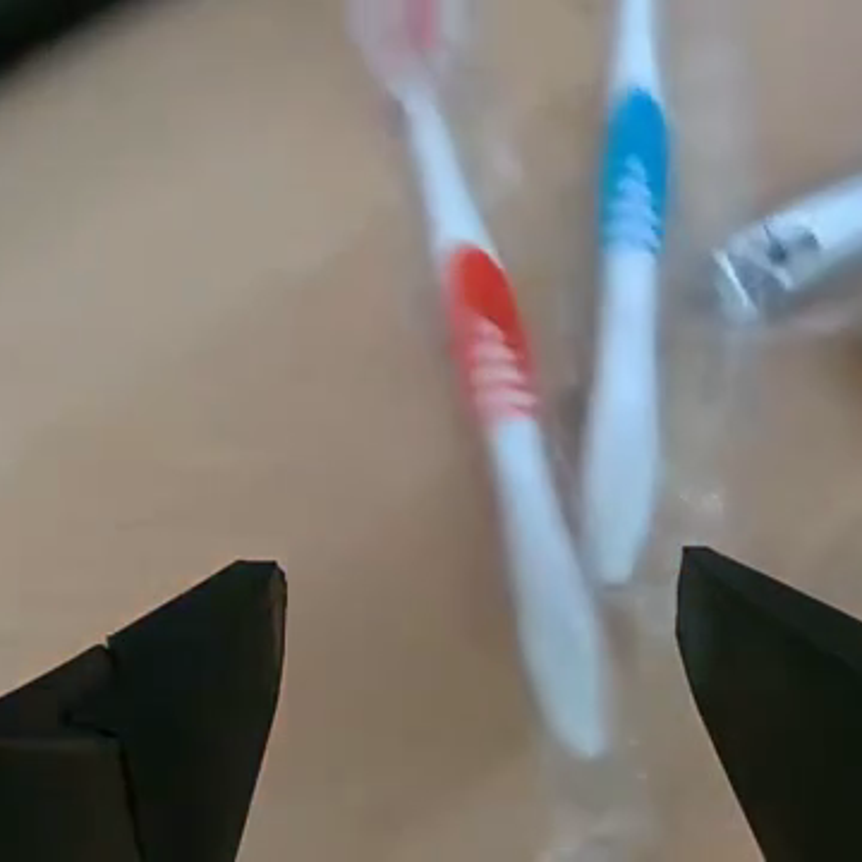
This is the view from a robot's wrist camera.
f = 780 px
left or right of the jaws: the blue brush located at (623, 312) Right
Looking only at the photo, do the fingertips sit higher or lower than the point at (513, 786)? Higher
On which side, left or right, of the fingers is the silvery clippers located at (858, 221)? Right
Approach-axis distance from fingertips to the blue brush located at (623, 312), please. About 4.2 centimeters
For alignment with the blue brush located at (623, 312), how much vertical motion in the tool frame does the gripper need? 2.9 centimeters up
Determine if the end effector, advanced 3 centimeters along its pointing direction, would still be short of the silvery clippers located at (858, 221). Yes
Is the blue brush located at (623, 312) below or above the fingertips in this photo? Above
